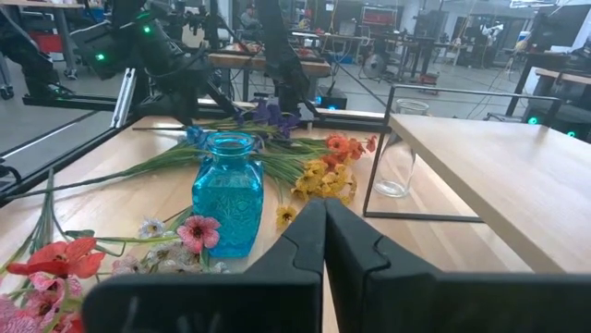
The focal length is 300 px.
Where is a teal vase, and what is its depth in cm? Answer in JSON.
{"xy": [227, 189], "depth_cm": 27.5}
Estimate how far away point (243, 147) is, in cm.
28.5
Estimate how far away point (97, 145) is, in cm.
56.2
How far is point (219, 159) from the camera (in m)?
0.28
